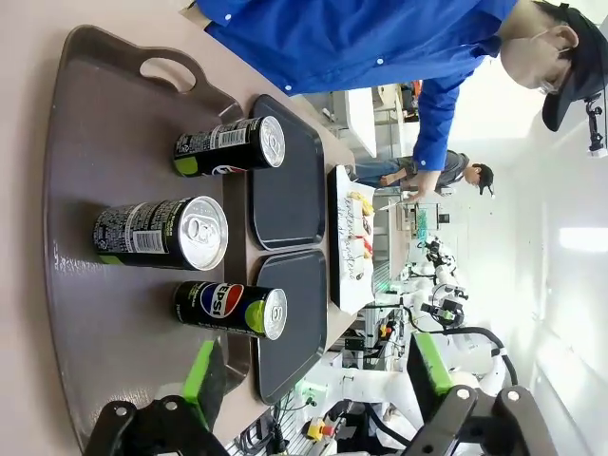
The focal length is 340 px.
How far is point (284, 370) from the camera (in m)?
0.611
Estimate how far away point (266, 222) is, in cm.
57.0
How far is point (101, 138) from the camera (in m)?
0.273
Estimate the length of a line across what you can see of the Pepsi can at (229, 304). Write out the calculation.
Physical size ~ 4.7 cm
Opposite edges: (227, 330), (232, 284)
Size in pixels = sqrt((232 - 227)**2 + (330 - 284)**2) = 46 px
